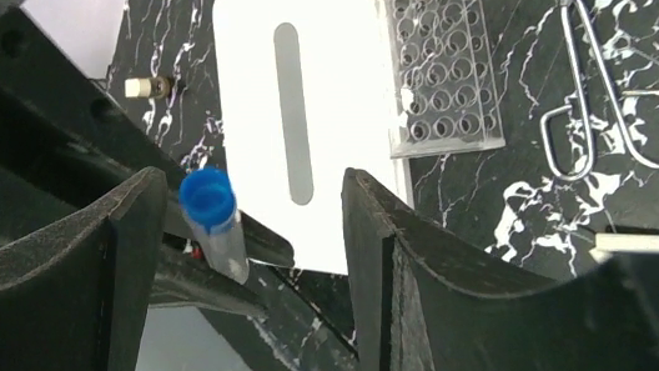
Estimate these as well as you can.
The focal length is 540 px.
Distance from the fingertips to the blue-capped tube located at (206, 195): 0.8 inches.
